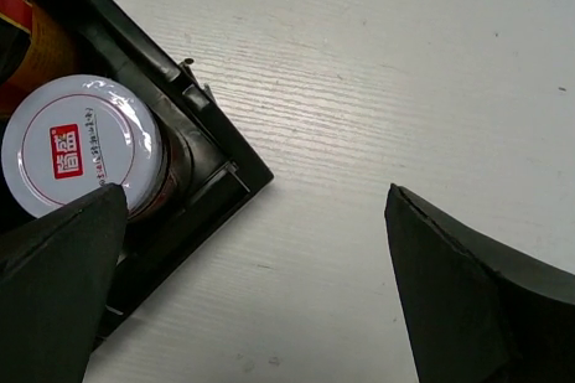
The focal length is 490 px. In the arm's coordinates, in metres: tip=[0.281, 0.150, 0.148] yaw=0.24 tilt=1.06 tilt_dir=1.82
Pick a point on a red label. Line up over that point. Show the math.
Red label: at (65, 136)
Going straight down, the gripper lands at: (265, 212)
Error right in the picture ≈ -0.076 m
Error up in the picture ≈ 0.025 m
Picture right, in the arm's axes = (cos(yaw), sin(yaw)) = (cos(0.24), sin(0.24)) = (0.971, 0.238)
Picture up, in the arm's axes = (-sin(yaw), cos(yaw)) = (-0.238, 0.971)
Move = error right × picture right + error up × picture up = -0.076 × (0.971, 0.238) + 0.025 × (-0.238, 0.971) = (-0.080, 0.006) m
Target = tip + move = (0.281, 0.150) + (-0.080, 0.006) = (0.201, 0.156) m
Length of the move = √((-0.080)² + 0.006²) = 0.080 m
Lined up already (within 0.02 m)? 0.080 ≥ 0.02, so no
